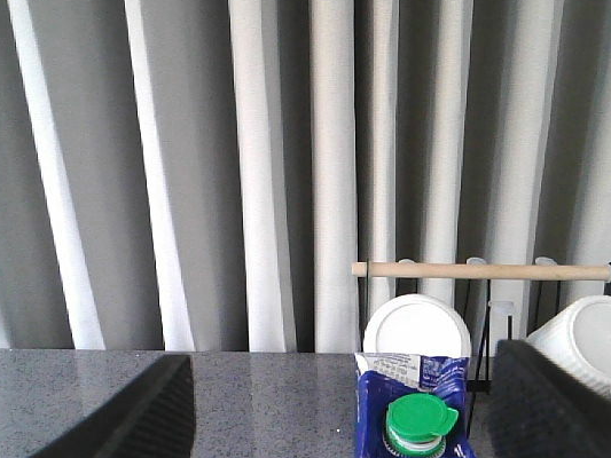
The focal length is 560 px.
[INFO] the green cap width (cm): 3
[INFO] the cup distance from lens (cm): 45
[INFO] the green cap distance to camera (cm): 28
